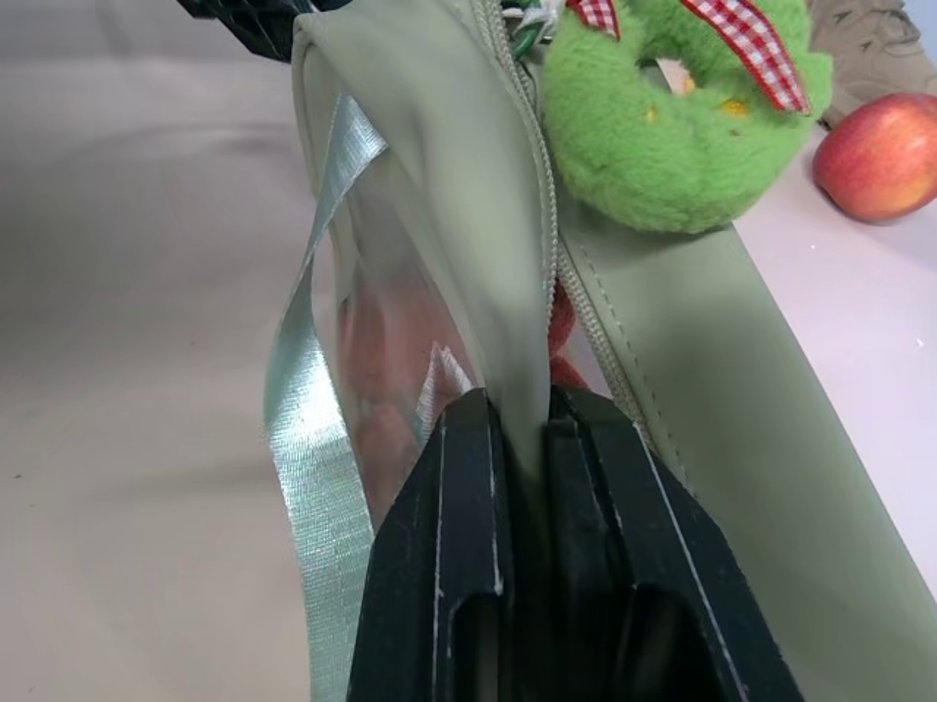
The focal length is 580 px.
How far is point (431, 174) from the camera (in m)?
0.096
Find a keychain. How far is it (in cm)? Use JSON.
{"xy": [659, 133], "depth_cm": 10.3}
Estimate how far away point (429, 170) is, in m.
0.096
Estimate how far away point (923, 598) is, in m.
0.086
